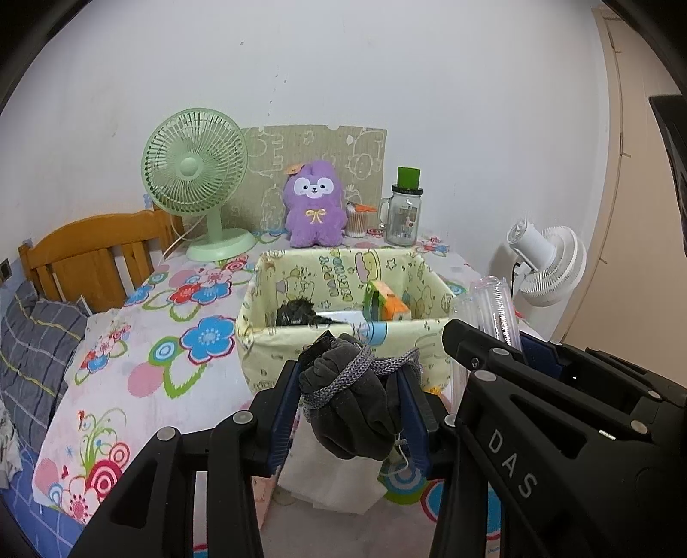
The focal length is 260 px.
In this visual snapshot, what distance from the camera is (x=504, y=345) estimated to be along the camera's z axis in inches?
3.58

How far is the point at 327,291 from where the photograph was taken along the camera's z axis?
1.098ft

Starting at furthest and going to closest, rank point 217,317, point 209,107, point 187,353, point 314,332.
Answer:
point 209,107
point 217,317
point 187,353
point 314,332

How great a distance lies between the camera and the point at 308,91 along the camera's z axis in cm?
49.8

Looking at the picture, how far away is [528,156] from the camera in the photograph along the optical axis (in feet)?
2.10

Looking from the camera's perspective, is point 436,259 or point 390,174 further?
point 390,174

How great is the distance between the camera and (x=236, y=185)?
0.44 meters

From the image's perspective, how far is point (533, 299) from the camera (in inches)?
26.49

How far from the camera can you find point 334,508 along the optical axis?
0.15 metres

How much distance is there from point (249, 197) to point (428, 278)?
1.788 ft

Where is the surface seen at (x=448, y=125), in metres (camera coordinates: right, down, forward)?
(0.284, -0.486, 0.582)

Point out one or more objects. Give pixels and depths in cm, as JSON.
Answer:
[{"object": "dark grey drawstring pouch", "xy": [350, 401], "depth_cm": 10.3}, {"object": "fabric bin", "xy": [343, 274], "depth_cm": 32.8}]

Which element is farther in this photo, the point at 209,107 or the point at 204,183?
the point at 209,107

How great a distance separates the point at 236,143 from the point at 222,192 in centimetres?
9.9

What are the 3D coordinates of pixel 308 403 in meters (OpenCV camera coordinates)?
(-0.016, 0.045, 0.107)

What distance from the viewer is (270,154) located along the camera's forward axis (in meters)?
0.57

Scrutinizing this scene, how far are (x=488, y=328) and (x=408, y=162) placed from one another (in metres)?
0.65

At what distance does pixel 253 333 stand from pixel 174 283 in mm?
363
